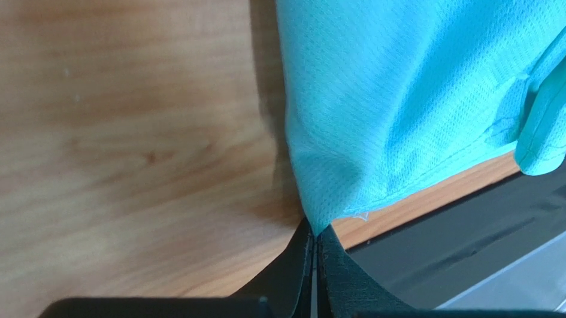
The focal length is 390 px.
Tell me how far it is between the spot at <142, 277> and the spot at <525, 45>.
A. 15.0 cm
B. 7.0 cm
A
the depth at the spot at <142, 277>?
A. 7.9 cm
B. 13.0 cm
B
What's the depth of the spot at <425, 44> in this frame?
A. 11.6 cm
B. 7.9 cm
A
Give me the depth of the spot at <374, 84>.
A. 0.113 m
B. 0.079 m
A
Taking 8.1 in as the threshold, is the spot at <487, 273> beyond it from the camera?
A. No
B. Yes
B
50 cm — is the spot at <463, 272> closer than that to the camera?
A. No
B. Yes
B
